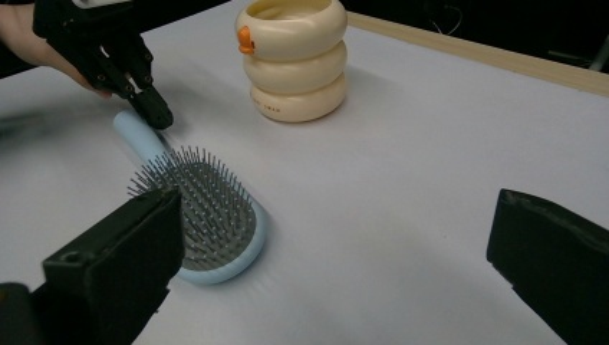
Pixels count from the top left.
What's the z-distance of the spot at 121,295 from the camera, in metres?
approximately 0.060 metres
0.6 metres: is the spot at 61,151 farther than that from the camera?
no
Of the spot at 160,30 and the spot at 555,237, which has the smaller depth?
the spot at 555,237
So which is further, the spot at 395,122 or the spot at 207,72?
the spot at 207,72
